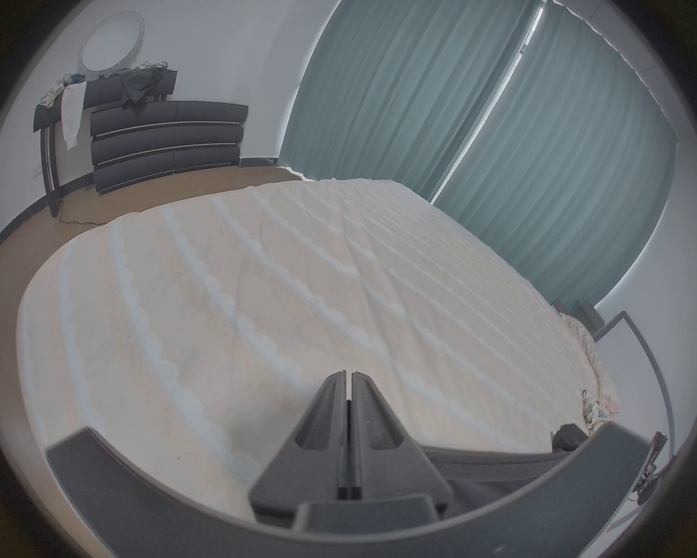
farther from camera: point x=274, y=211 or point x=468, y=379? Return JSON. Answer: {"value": "point x=274, y=211"}
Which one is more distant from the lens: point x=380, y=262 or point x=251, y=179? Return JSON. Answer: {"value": "point x=251, y=179"}
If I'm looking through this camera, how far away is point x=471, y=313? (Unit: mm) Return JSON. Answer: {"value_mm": 324}
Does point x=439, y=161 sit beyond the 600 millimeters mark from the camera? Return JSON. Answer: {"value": true}
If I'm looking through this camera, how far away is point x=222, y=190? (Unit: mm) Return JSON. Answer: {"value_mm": 1117}
